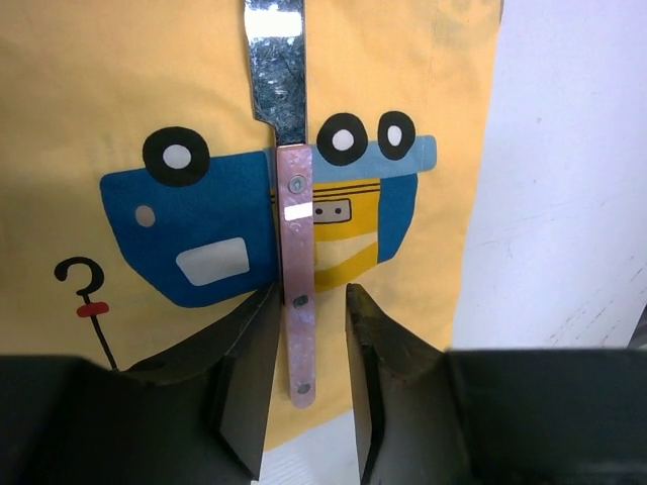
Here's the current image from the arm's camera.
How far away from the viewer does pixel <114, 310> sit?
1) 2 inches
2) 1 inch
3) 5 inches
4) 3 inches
3
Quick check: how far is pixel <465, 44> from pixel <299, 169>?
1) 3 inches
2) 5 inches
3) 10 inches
1
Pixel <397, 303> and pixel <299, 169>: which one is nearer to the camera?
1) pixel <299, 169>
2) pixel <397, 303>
1
